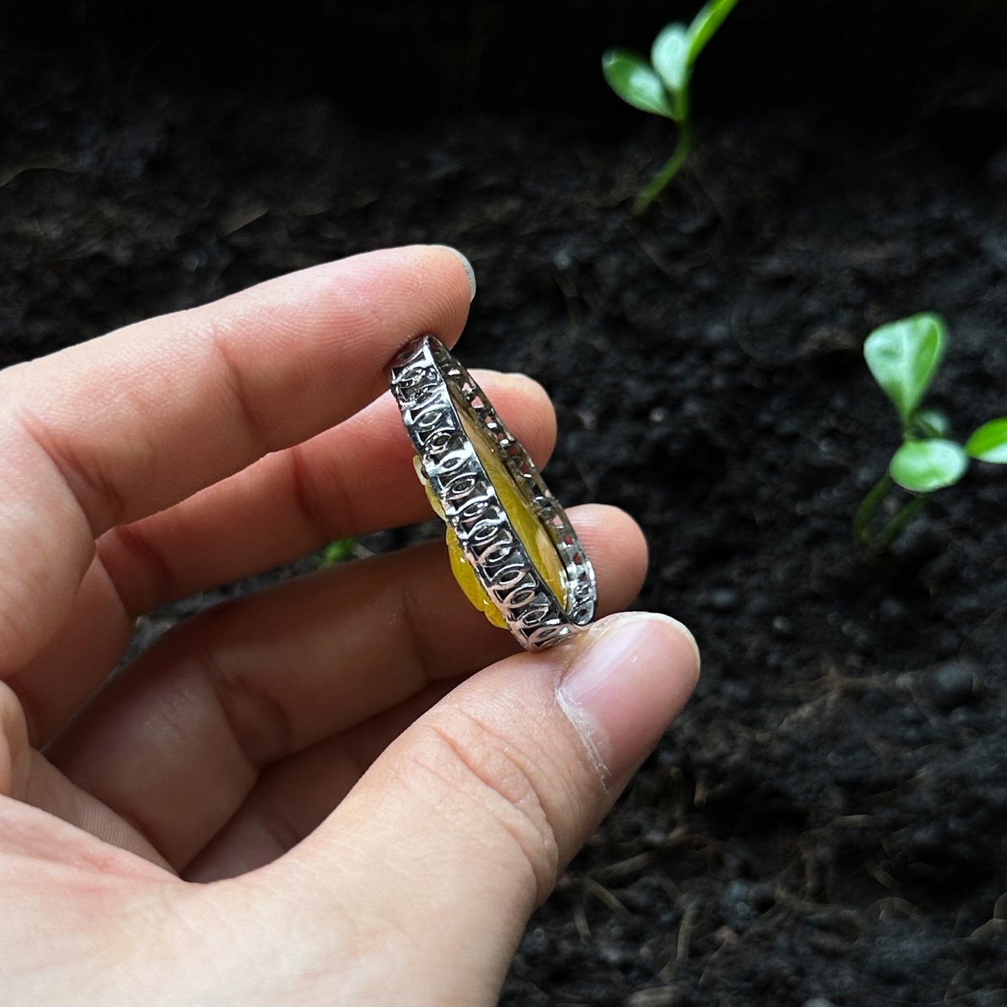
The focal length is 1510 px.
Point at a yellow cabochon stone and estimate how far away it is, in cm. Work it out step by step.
Position in the image: (518, 520)
Opposite edges: (459, 410), (506, 626)
Size in pixels = √((506 − 459)² + (626 − 410)²) = 221 px
Actual size ≈ 2.4 cm
Depth = focal length × actual size / size in pixels = 1510 × 2.4 / 221 = 16.4 cm
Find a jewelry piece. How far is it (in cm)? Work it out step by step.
Position in the image: (493, 504)
Opposite edges: (411, 344), (562, 637)
Size in pixels = √((562 − 411)² + (637 − 344)²) = 330 px
Actual size ≈ 3.3 cm
Depth = focal length × actual size / size in pixels = 1510 × 3.3 / 330 = 15.1 cm
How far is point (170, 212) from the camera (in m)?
0.22
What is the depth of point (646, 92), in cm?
19.9
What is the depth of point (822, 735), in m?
0.19
